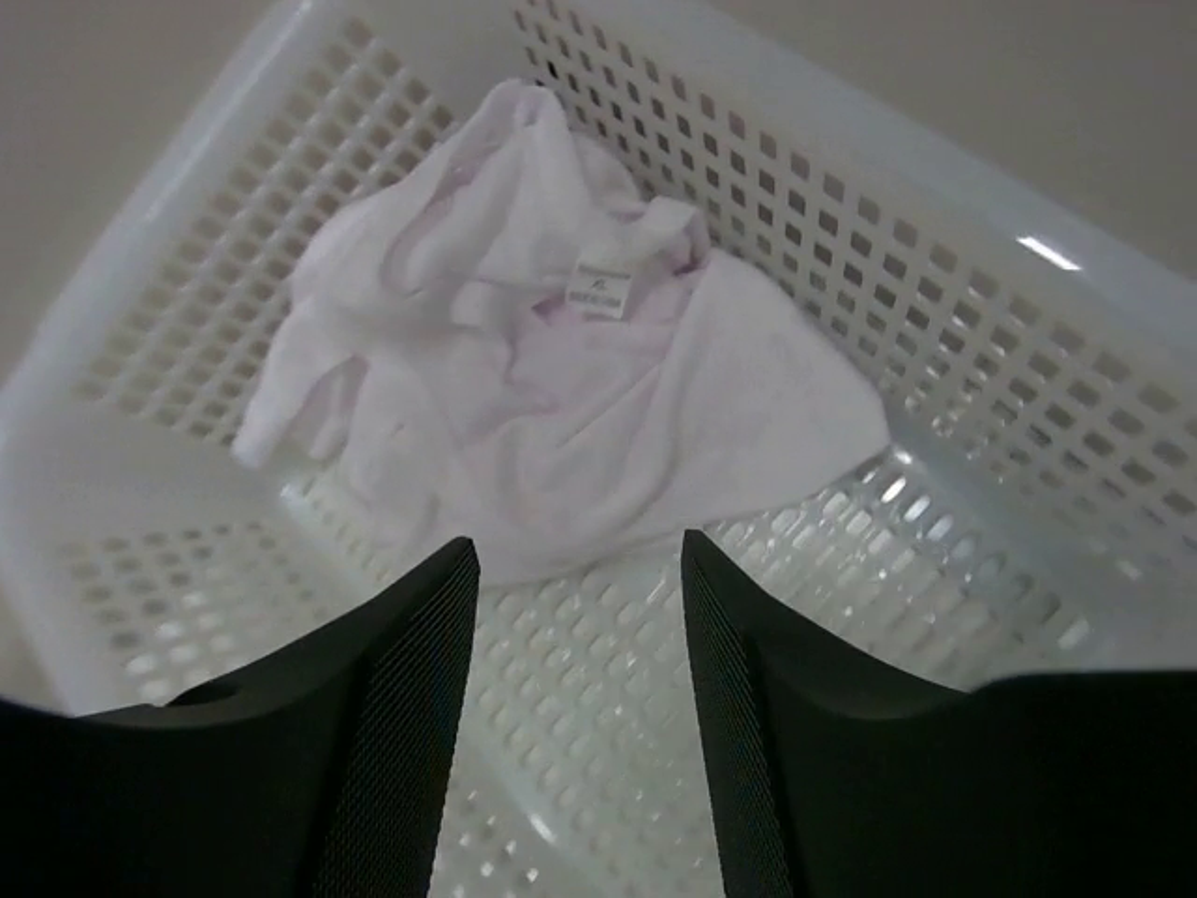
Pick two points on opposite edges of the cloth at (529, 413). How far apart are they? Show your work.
Real size ≈ 17.5 cm
Edges: (393, 558), (706, 228)
Apparent size = √((706 - 393)² + (558 - 228)²) = 455 px
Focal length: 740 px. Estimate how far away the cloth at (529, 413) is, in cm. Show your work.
Distance from the camera = focal length · real size / apparent size = 740 · 17.5 / 455 = 28.5 cm
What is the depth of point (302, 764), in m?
0.065
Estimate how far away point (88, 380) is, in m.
0.249
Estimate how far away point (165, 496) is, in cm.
27.5
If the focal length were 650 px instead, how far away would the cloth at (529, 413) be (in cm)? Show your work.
Distance from the camera = focal length · real size / apparent size = 650 · 17.5 / 455 = 25.0 cm
